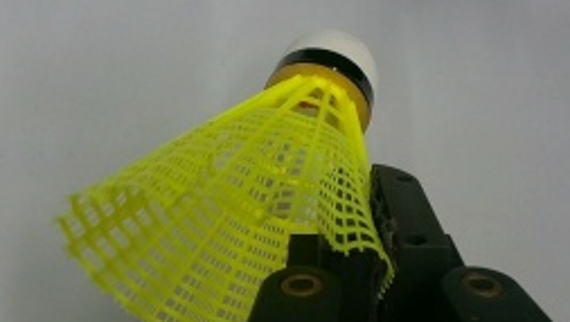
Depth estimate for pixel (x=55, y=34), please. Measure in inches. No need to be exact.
7
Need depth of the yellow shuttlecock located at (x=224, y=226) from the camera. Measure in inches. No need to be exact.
4
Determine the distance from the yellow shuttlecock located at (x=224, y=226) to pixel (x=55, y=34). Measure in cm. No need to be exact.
11
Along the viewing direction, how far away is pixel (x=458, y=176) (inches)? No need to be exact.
7
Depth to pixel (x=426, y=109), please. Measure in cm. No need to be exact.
17
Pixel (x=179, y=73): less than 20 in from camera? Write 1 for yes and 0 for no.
1
